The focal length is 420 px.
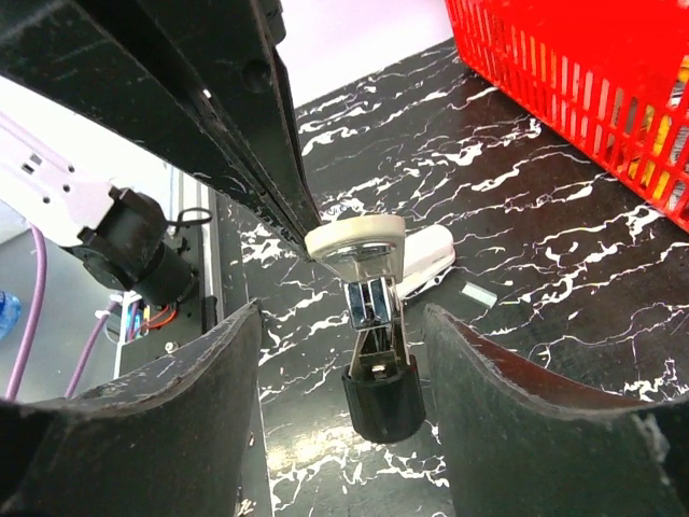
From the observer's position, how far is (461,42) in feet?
1.748

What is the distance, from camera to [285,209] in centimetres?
14.4

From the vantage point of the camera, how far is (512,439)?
0.066 m

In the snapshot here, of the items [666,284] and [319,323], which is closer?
[666,284]

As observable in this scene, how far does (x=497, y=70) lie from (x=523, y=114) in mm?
60

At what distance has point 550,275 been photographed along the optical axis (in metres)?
0.377

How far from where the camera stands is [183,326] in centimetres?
46.8

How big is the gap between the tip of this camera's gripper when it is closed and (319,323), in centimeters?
28.3

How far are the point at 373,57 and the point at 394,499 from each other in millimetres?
594

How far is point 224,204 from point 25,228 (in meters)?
0.392

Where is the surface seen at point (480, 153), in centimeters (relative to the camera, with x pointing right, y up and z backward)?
(15.1, 12.5, -48.0)

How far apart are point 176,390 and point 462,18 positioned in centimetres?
54.5

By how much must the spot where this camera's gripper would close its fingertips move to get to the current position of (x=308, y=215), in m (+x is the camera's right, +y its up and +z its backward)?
(-0.012, 0.036, 0.000)

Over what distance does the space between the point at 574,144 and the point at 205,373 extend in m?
0.452

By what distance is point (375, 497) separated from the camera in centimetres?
32.5

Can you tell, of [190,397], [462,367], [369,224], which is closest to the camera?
[190,397]

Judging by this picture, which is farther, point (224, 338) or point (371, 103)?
point (371, 103)

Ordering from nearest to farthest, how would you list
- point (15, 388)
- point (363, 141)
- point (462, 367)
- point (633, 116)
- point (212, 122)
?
point (462, 367) < point (212, 122) < point (633, 116) < point (15, 388) < point (363, 141)

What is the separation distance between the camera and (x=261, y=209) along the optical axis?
5.52 inches

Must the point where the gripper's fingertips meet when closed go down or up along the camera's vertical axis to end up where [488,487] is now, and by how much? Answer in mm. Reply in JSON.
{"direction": "down", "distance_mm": 22}

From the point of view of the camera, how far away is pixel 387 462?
336 millimetres

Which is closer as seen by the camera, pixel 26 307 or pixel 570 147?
pixel 570 147

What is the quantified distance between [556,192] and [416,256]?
0.545 ft

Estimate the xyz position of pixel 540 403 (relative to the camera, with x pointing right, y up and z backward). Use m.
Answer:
(0.030, -0.022, -0.065)

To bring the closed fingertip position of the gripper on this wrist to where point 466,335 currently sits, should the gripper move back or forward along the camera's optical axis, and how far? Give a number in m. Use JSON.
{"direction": "back", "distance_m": 0.037}

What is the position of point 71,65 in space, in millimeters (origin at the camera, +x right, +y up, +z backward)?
(-56, 40, -84)

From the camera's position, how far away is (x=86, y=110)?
0.094 m
